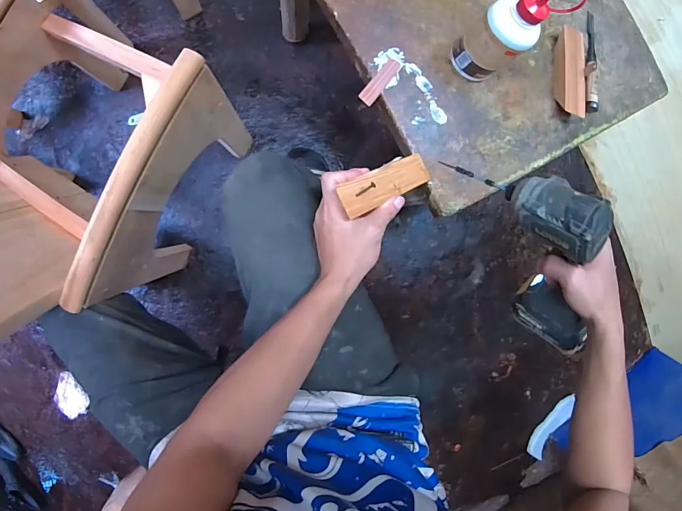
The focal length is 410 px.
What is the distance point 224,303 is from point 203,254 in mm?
147

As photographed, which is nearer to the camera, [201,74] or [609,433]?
[609,433]

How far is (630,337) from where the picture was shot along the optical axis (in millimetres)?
1156

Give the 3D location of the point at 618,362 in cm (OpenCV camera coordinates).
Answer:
(28.8, 11.2, 33.7)

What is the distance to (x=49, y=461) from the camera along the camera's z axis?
108.6 centimetres

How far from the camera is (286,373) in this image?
38.3 centimetres

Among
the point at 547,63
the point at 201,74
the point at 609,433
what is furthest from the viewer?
the point at 547,63

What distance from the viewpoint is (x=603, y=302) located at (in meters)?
0.338

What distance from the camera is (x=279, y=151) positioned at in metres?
1.027

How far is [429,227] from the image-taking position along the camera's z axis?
1.104 metres

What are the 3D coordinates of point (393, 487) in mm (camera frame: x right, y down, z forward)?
(48, 214, 326)

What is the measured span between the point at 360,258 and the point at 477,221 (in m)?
0.777

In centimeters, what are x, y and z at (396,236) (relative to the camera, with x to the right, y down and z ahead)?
(14.3, -4.8, 103.4)

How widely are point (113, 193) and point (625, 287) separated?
1.514 m

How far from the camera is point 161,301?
3.393 feet

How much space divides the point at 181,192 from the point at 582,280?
3.139 ft

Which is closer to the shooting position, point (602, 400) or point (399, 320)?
point (602, 400)

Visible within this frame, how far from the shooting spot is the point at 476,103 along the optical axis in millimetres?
540

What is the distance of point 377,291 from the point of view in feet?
3.373

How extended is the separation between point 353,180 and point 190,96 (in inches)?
9.94

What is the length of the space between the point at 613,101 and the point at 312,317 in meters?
0.634

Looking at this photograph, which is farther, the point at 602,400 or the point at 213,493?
the point at 602,400

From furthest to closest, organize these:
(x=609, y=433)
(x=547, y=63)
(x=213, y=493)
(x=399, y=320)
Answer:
1. (x=399, y=320)
2. (x=547, y=63)
3. (x=609, y=433)
4. (x=213, y=493)
